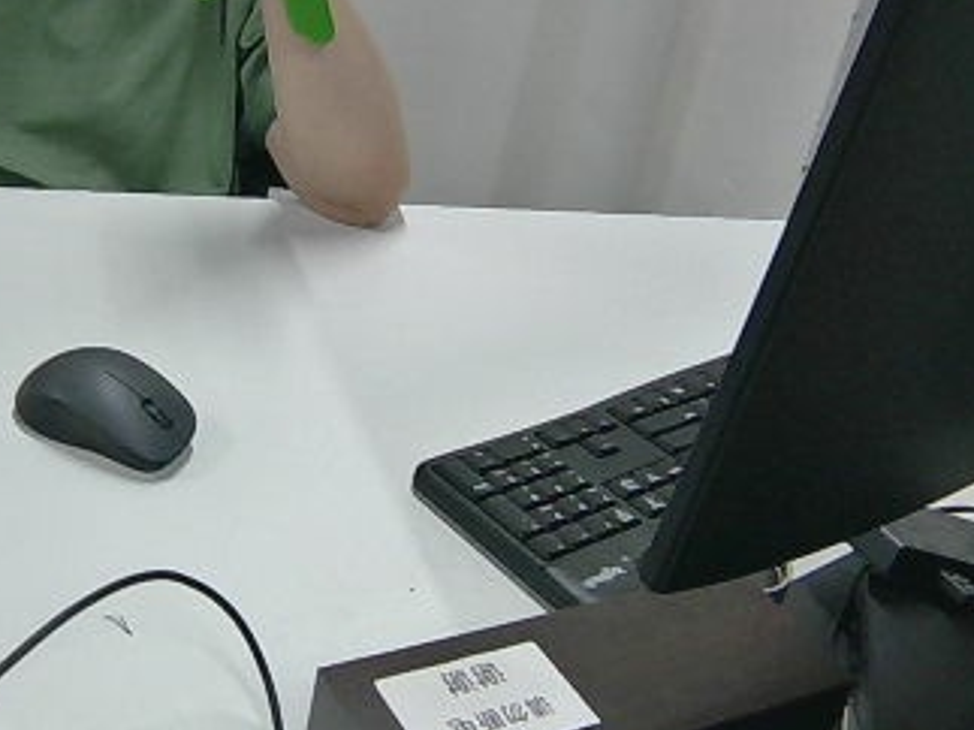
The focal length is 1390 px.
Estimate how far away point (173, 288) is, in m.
0.957
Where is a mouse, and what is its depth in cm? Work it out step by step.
Position in the image: (101, 399)
Edge pixels: (29, 374), (191, 433)
Apparent span = sqrt((191 - 29)^2 + (433 - 374)^2) = 172 px
True span ≈ 9.8 cm
Depth = focal length * true span / apparent span = 1390 * 9.8 / 172 = 79.2 cm
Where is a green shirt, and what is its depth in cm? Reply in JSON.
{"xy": [73, 67], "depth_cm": 109.6}
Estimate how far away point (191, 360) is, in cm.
88.0
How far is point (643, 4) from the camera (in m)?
2.149
